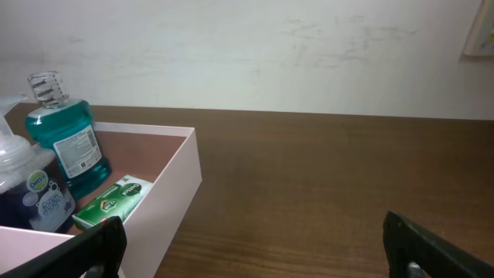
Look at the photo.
1. Robot, is the green Dettol soap pack under 10 cm from your finger tips?
Nope.
2. What is the depth value of the teal bottle? (Unit: cm)
The teal bottle has a depth from the camera of 31 cm.
3. How far do the fingertips need to slide left or right to match up with the teal bottle? (Unit: cm)
Seen from the wrist camera, the teal bottle is offset from the fingertips by 24 cm left.
